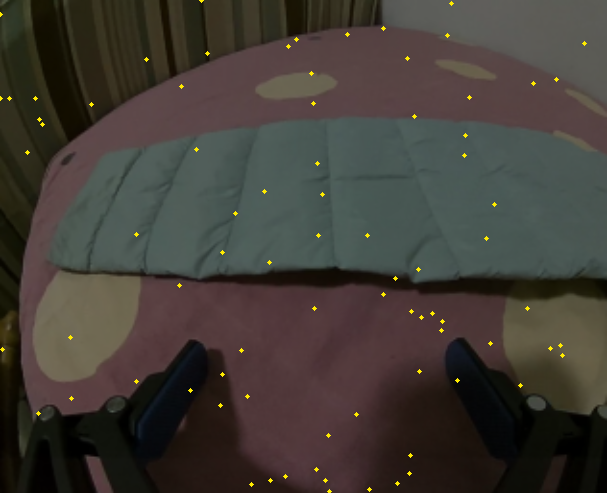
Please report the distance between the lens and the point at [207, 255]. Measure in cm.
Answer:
13.5 centimetres
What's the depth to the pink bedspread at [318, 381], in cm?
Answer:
10.1 centimetres
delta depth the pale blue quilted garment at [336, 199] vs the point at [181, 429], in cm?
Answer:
5.7 centimetres
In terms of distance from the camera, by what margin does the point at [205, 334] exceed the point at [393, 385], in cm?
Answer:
2.1 centimetres
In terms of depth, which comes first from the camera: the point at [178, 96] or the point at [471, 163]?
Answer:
the point at [471, 163]
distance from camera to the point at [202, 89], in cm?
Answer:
36.8 centimetres
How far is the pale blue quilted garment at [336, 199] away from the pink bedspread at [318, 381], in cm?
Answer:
8.9 centimetres
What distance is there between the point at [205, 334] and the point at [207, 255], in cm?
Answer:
3.8 centimetres
